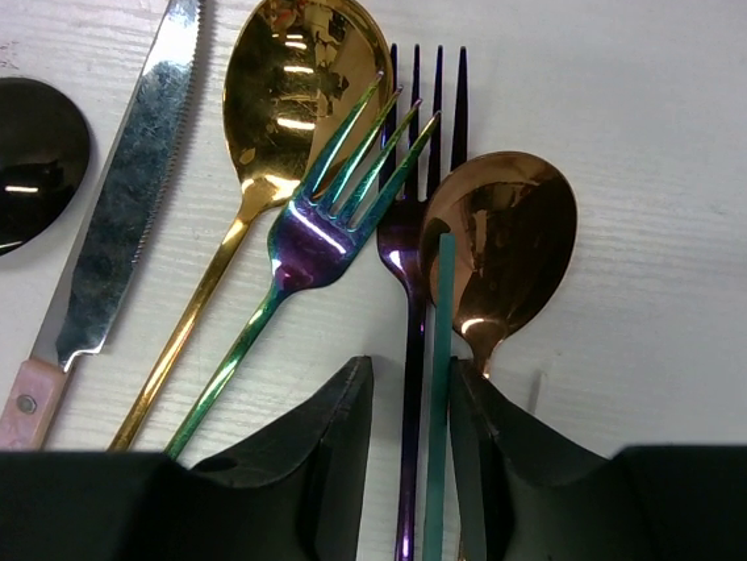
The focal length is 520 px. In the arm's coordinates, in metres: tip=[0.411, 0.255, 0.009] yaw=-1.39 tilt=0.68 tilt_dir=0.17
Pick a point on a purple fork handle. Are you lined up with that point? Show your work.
Purple fork handle: pixel (413, 324)
Going straight down, the gripper lands at: (408, 368)
Gap right in the picture ≈ 0.002 m
Gap up in the picture ≈ 0.014 m
Picture right, in the arm's axes = (cos(yaw), sin(yaw)) = (cos(-1.39), sin(-1.39)) = (0.180, -0.984)
Picture up, in the arm's axes = (-sin(yaw), cos(yaw)) = (0.984, 0.180)
Move = gap right * picture right + gap up * picture up = 0.002 * (0.180, -0.984) + 0.014 * (0.984, 0.180) = (0.014, 0.001) m
Goal = tip + move = (0.411, 0.255) + (0.014, 0.001) = (0.425, 0.256) m
Distance to move = sqrt(0.014^2 + 0.001^2) = 0.014 m
Lined up (within 0.02 m)? 0.014 < 0.02, so yes
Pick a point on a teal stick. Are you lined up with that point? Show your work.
Teal stick: pixel (442, 378)
Going straight down, the gripper lands at: (408, 368)
Gap right in the picture ≈ 0.010 m
Gap up in the picture ≈ -0.002 m
Picture right, in the arm's axes = (cos(yaw), sin(yaw)) = (cos(-1.39), sin(-1.39)) = (0.180, -0.984)
Picture up, in the arm's axes = (-sin(yaw), cos(yaw)) = (0.984, 0.180)
Move = gap right * picture right + gap up * picture up = 0.010 * (0.180, -0.984) + (-0.002) * (0.984, 0.180) = (0.000, -0.010) m
Goal = tip + move = (0.411, 0.255) + (0.000, -0.010) = (0.411, 0.245) m
Distance to move = sqrt(0.000^2 + (-0.010)^2) = 0.010 m
Lined up (within 0.02 m)? 0.010 < 0.02, so yes
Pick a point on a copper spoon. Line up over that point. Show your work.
Copper spoon: pixel (512, 233)
Going straight down, the gripper lands at: (408, 368)
Gap right in the picture ≈ 0.026 m
Gap up in the picture ≈ 0.039 m
Picture right, in the arm's axes = (cos(yaw), sin(yaw)) = (cos(-1.39), sin(-1.39)) = (0.180, -0.984)
Picture up, in the arm's axes = (-sin(yaw), cos(yaw)) = (0.984, 0.180)
Move = gap right * picture right + gap up * picture up = 0.026 * (0.180, -0.984) + 0.039 * (0.984, 0.180) = (0.043, -0.019) m
Goal = tip + move = (0.411, 0.255) + (0.043, -0.019) = (0.454, 0.236) m
Distance to move = sqrt(0.043^2 + (-0.019)^2) = 0.047 m
Lined up before the move (within 0.02 m)? 0.047 >= 0.02, so no
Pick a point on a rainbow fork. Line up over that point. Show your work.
Rainbow fork: pixel (313, 240)
Going straight down, the gripper lands at: (408, 368)
Gap right in the picture ≈ -0.026 m
Gap up in the picture ≈ 0.038 m
Picture right, in the arm's axes = (cos(yaw), sin(yaw)) = (cos(-1.39), sin(-1.39)) = (0.180, -0.984)
Picture up, in the arm's axes = (-sin(yaw), cos(yaw)) = (0.984, 0.180)
Move = gap right * picture right + gap up * picture up = -0.026 * (0.180, -0.984) + 0.038 * (0.984, 0.180) = (0.033, 0.032) m
Goal = tip + move = (0.411, 0.255) + (0.033, 0.032) = (0.444, 0.287) m
Distance to move = sqrt(0.033^2 + 0.032^2) = 0.046 m
Lined up before the move (within 0.02 m)? 0.046 >= 0.02, so no
